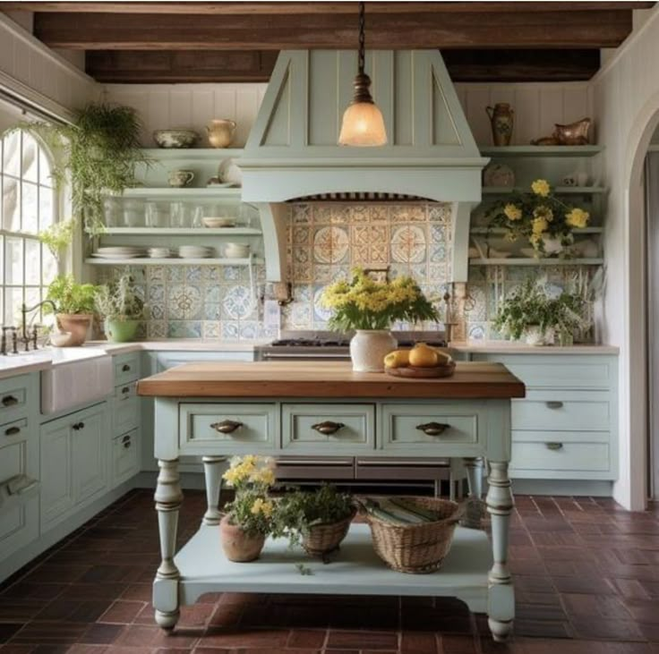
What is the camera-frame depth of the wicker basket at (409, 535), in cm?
296.1
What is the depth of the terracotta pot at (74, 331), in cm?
504.7
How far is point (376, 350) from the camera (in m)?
3.191
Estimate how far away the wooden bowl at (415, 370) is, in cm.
295.9
